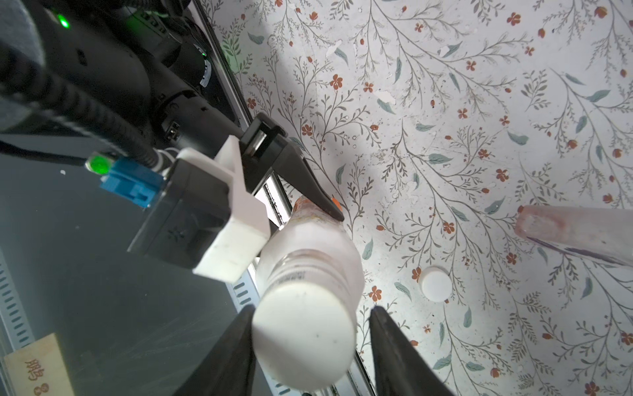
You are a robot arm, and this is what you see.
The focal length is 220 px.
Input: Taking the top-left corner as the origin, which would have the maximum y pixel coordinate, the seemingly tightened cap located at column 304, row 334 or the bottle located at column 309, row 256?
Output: the seemingly tightened cap
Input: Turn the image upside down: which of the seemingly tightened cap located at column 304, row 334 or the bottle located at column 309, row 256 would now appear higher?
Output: the seemingly tightened cap
